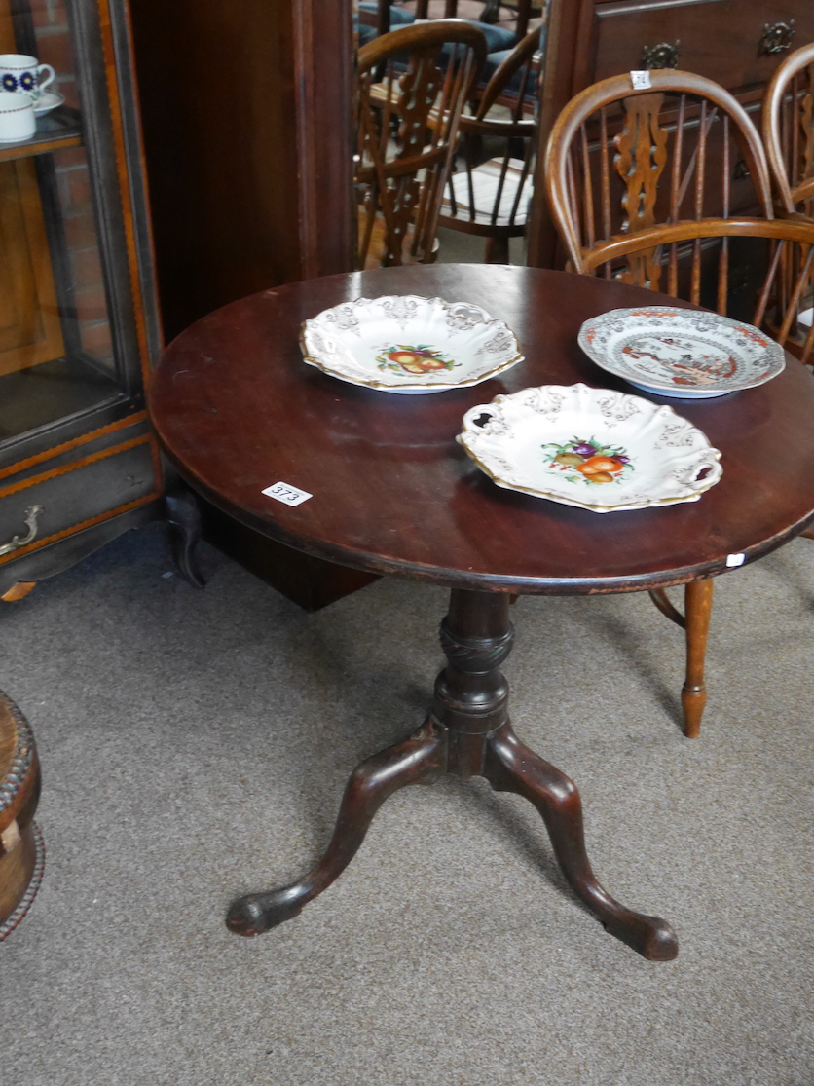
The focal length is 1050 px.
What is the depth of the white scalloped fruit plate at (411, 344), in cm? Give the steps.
Opposite edges: (300, 344), (518, 344)
True span ~ 27.4 cm
Apparent span = 518 - 300 = 218 px
Distance from the camera = focal length * true span / apparent span = 1050 * 27.4 / 218 = 132.0 cm
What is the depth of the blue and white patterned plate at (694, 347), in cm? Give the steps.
Opposite edges: (578, 340), (785, 365)
True span ~ 27.1 cm
Apparent span = sqrt((785 - 578)**2 + (365 - 340)**2) = 209 px
Distance from the camera = focal length * true span / apparent span = 1050 * 27.1 / 209 = 136.1 cm
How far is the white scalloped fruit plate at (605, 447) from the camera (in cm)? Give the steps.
Opposite edges: (463, 415), (719, 480)
True span ~ 27.9 cm
Apparent span = sqrt((719 - 463)**2 + (480 - 415)**2) = 264 px
Distance from the camera = focal length * true span / apparent span = 1050 * 27.9 / 264 = 111.0 cm
